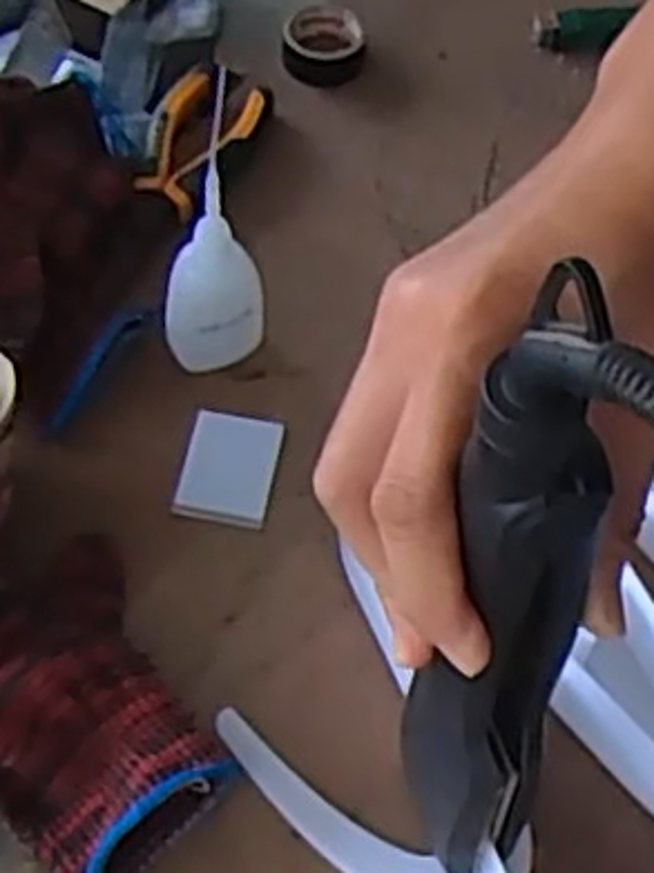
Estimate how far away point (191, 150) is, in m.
0.659
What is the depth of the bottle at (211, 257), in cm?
56.1
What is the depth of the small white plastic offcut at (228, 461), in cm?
57.9
